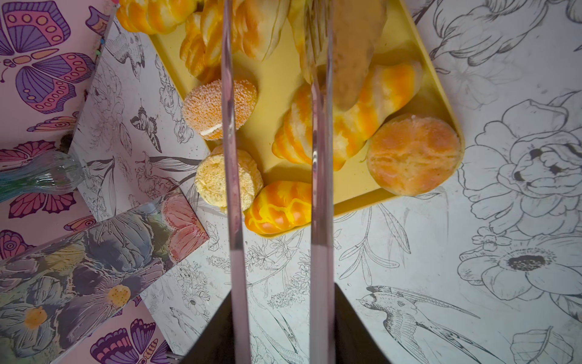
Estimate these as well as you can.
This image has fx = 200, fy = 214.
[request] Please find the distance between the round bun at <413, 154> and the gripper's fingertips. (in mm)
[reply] 137 millimetres
